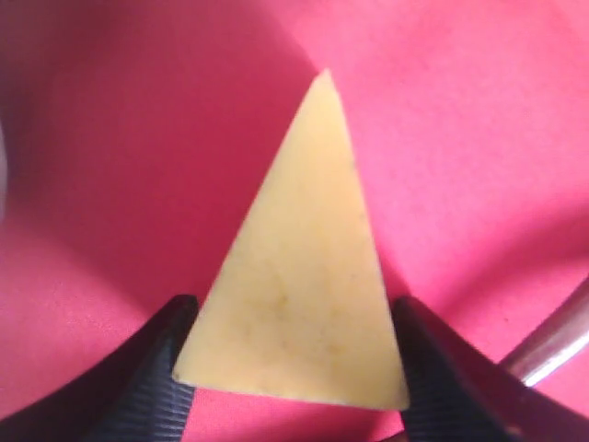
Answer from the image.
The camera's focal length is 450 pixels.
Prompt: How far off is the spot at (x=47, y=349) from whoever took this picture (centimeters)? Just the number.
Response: 12.8

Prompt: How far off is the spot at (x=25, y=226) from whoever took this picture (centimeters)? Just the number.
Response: 12.0

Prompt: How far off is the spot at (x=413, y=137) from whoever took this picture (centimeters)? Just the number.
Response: 11.2

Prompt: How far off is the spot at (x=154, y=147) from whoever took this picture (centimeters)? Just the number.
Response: 11.5

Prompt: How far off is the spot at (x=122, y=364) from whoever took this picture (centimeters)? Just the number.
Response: 8.3

